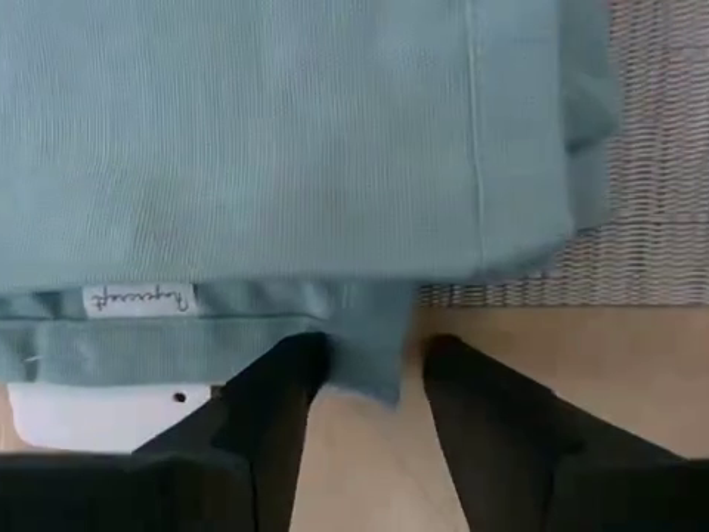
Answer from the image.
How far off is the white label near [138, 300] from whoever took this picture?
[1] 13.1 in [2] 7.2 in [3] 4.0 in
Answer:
[3]
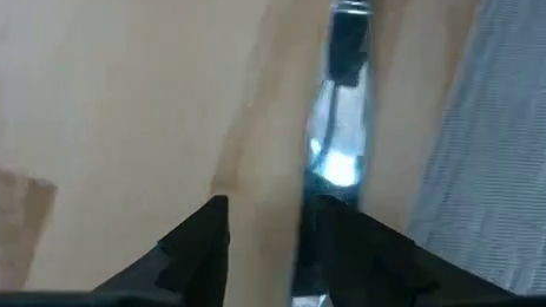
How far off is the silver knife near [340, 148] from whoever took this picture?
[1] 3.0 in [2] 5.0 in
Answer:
[2]
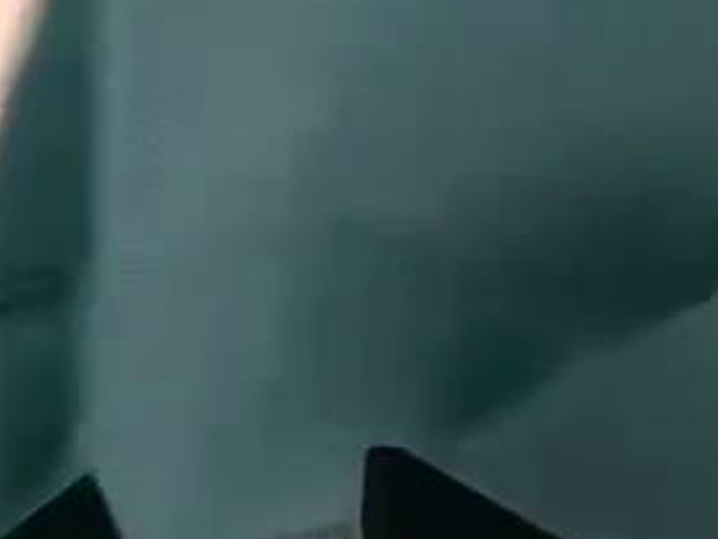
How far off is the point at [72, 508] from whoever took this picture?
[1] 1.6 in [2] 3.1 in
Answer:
[2]
